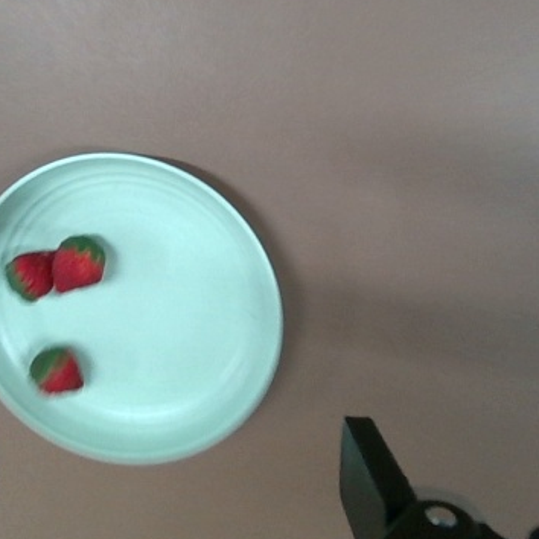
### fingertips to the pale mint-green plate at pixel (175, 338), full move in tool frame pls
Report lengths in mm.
Move 9 millimeters left, 26 millimeters down and 207 millimeters forward.

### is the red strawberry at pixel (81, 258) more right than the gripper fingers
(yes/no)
No.

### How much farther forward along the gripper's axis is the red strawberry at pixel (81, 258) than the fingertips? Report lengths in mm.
Estimated 186 millimeters.

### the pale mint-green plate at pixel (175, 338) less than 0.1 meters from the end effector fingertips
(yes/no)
No.

